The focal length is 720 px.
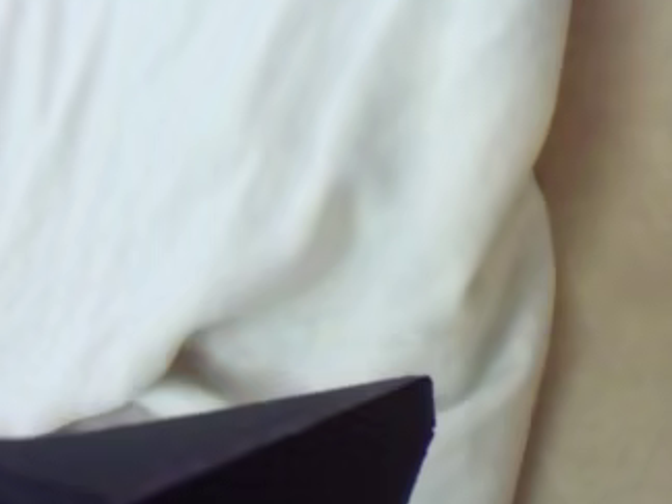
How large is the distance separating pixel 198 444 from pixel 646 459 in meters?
0.10

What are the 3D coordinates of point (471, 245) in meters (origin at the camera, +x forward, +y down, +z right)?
(0.153, -0.001, 0.029)

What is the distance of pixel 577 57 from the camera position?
142 mm

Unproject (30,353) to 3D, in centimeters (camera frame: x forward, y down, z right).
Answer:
(24.0, 3.6, -11.4)

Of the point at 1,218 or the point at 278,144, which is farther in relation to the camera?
the point at 1,218

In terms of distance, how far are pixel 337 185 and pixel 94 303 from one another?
3.80 inches

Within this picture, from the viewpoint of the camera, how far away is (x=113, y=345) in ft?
0.70

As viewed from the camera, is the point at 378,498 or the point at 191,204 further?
the point at 191,204

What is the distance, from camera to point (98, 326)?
0.22 m

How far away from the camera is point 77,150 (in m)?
0.23

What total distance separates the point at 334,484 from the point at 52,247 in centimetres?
18.3

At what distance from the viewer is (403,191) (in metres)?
0.16

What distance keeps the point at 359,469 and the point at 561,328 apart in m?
0.08

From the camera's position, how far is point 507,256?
5.76 inches

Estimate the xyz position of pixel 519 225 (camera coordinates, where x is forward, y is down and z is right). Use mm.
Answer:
(145, -6, 38)

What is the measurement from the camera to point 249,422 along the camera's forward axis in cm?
7.4

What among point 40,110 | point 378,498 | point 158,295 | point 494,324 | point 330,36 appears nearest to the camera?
point 378,498

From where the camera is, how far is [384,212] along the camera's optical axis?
0.542 feet

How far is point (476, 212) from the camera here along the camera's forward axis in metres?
0.15

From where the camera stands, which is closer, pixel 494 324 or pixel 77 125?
pixel 494 324

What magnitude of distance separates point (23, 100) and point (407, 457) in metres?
0.21

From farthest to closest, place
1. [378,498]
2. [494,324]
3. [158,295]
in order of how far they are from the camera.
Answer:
[158,295] > [494,324] > [378,498]
